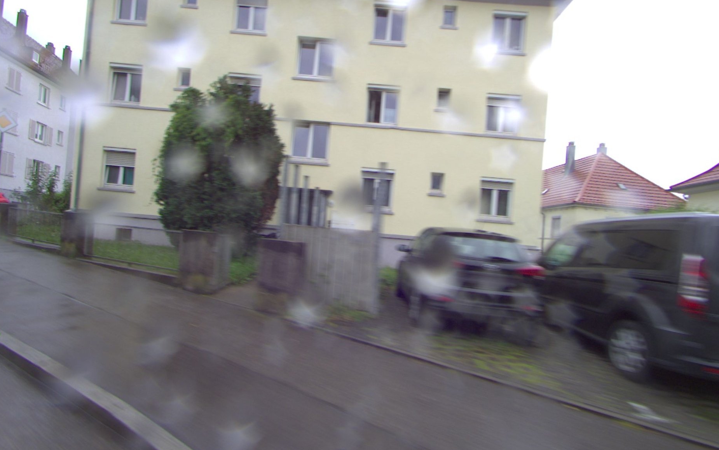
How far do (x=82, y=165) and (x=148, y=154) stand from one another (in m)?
2.27

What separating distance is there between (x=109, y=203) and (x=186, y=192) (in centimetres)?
590

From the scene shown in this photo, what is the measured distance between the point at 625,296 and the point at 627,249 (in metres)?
0.59

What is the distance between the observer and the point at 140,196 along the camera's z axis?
43.3 feet

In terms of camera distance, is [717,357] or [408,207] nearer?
[717,357]

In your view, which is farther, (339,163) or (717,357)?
(339,163)

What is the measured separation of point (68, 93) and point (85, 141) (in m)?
24.8

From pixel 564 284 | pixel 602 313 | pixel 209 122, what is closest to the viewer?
pixel 602 313

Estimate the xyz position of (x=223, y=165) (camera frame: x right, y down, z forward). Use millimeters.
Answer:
(-3214, -1353, 9125)

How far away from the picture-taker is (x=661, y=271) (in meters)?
3.94

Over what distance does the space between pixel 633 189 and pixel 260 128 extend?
94.7 feet

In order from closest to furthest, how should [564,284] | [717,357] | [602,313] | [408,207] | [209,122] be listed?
[717,357] → [602,313] → [564,284] → [209,122] → [408,207]

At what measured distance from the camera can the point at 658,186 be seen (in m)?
28.3

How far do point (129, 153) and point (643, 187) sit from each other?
32550mm

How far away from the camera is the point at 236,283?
25.2ft

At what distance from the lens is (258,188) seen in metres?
9.37

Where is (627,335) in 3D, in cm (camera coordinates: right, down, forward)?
(299, 118, 425)

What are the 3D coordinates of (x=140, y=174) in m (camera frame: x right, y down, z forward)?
(-7.51, -1.64, 13.17)

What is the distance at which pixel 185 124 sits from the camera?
8950 mm

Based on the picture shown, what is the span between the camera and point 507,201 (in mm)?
13569

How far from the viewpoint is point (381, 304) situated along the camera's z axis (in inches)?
270

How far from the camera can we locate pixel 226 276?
7.14 meters

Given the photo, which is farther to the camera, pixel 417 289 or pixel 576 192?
pixel 576 192
